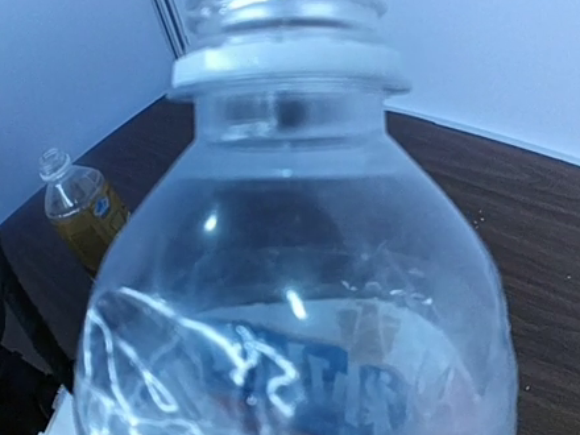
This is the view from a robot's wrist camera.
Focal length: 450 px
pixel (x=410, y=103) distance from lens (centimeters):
60
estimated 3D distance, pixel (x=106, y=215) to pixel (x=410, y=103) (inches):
17
